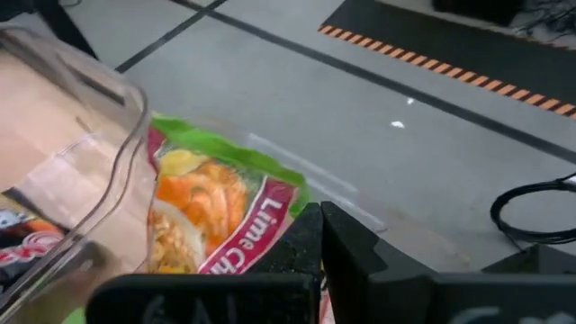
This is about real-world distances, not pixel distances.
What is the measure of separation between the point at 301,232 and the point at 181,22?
2126 millimetres

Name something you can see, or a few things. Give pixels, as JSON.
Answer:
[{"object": "lime-green Maruchan packet", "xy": [211, 211]}]

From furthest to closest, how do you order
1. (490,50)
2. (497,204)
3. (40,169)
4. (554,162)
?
(490,50), (554,162), (497,204), (40,169)

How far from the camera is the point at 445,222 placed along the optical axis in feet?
3.589

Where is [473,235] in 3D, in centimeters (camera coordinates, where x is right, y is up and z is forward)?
(68.5, -26.4, 106.6)

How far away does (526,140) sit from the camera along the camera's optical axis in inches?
50.16

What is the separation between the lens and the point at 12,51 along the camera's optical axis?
34.7 centimetres

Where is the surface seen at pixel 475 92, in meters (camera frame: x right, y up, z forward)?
(0.935, 0.360, 1.442)

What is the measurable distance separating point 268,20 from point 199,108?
2.639ft

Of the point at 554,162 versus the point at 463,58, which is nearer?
the point at 554,162

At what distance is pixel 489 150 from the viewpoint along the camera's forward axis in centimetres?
125.6

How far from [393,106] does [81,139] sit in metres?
1.355

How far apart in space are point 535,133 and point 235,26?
169.5cm

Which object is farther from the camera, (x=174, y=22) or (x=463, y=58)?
(x=174, y=22)

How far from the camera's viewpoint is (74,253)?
0.203m

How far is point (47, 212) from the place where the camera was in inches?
9.46

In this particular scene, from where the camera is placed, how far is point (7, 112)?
30.5cm

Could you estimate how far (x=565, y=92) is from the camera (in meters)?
1.418
